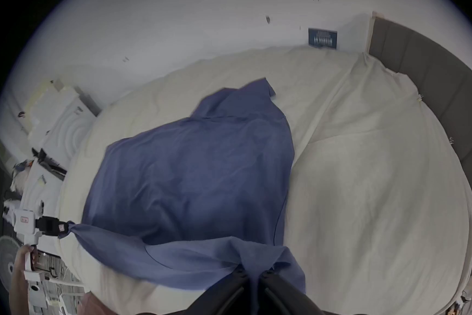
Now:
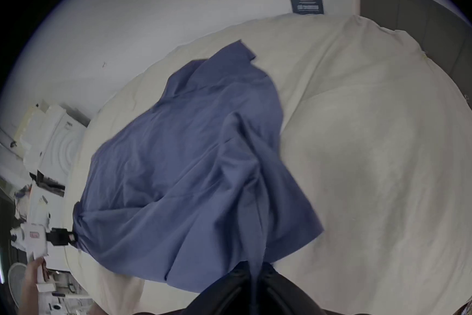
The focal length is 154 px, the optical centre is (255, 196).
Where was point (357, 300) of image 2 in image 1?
[336, 292]
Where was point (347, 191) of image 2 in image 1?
[332, 216]
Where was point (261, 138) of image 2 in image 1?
[277, 171]
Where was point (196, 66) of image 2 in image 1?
[226, 95]
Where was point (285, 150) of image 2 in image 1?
[293, 183]
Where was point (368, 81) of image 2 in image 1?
[362, 129]
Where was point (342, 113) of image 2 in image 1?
[337, 157]
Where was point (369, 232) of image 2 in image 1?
[346, 245]
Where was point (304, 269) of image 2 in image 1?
[300, 266]
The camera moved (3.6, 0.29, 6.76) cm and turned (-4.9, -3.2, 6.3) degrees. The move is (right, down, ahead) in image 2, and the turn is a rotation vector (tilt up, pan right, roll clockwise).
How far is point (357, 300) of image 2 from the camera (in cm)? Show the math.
Match in image 1: (336, 292)
Lens distortion: too large to triangulate
Depth ~ 11.2 cm
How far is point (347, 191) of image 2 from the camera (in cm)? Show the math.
Match in image 1: (332, 216)
Lens distortion: too large to triangulate
Depth ~ 14.3 cm
